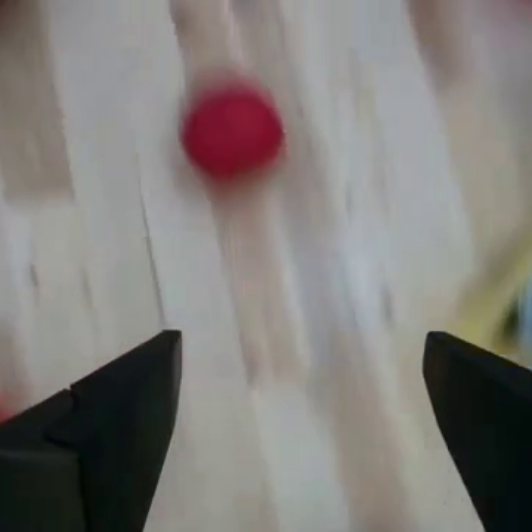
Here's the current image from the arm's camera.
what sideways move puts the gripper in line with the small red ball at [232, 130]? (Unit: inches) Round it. left: 1
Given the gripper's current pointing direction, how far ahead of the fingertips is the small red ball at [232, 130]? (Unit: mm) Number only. 204
